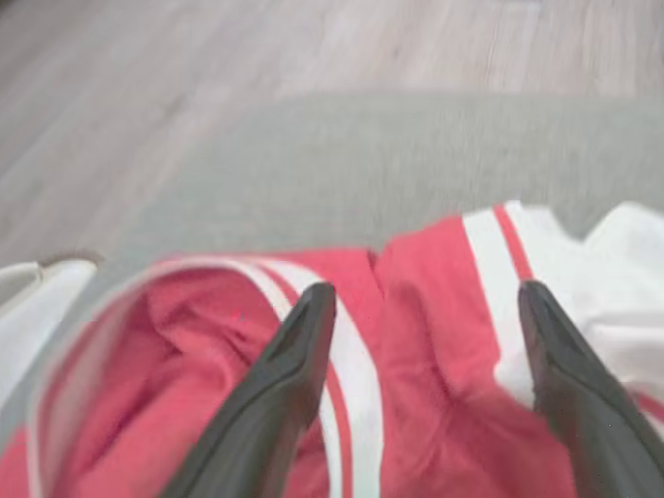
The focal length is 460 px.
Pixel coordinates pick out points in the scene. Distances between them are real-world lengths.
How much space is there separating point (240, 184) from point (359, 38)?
0.975 metres

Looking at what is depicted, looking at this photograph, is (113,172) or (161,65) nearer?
(113,172)

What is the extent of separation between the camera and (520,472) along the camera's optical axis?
0.390 feet

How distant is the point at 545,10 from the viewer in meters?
1.017

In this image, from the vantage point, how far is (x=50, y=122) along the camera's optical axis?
1239 mm

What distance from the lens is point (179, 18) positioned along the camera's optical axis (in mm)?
1438

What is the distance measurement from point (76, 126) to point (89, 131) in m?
0.055

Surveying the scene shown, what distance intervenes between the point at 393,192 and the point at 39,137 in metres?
1.218

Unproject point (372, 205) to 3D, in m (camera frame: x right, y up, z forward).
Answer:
(0.022, 0.024, 0.251)

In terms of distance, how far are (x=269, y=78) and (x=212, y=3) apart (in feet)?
1.687

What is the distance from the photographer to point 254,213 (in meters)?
0.277

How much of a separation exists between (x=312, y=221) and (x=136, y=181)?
85.5 centimetres

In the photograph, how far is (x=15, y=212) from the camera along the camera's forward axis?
1051mm

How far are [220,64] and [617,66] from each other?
3.036 ft

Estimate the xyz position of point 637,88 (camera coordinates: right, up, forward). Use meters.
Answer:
(0.579, 0.312, 0.791)

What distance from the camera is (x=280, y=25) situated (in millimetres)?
1268

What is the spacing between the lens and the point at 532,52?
93.6cm

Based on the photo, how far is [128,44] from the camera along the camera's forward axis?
4.536ft

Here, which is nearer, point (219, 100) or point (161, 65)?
point (219, 100)

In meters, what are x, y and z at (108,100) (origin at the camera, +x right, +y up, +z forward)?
(-0.537, 0.362, 1.247)
